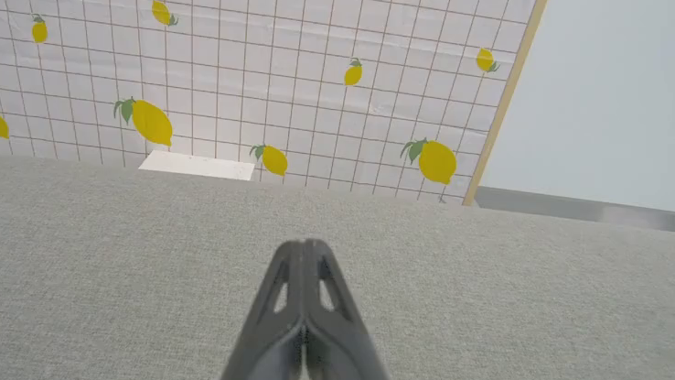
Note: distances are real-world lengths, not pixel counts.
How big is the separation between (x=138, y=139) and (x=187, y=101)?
14.5cm

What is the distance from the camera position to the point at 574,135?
45.28 inches

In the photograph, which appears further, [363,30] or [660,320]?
[363,30]

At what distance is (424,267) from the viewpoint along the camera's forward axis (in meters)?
0.339

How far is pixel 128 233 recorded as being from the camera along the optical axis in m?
0.315

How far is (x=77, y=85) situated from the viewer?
2.823 feet

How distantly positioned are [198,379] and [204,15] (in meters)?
0.750

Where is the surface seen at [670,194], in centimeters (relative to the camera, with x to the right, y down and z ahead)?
(86.8, 1.4, 125.1)

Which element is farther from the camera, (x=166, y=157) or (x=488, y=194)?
(x=488, y=194)

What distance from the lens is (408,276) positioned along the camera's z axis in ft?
1.071

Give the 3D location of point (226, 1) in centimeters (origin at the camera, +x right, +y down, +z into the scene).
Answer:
(-20.0, -33.8, 80.7)

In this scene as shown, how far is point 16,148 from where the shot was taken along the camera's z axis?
0.917 metres

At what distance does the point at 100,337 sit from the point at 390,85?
0.760m

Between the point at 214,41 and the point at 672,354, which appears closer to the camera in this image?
the point at 672,354

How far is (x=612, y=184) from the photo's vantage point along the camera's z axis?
4.012 ft

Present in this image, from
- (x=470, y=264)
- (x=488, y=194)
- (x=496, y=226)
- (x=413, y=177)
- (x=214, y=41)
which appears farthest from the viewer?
(x=488, y=194)

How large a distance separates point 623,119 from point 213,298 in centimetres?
117.1

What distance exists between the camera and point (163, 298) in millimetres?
261

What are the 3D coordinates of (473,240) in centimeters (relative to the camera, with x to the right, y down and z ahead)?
(11.5, 4.3, 39.5)

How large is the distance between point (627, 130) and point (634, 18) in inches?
10.32

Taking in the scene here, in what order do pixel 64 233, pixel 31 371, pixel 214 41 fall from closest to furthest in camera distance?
1. pixel 31 371
2. pixel 64 233
3. pixel 214 41

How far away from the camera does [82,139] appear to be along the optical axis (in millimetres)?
916

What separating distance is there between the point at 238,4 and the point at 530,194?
869 mm
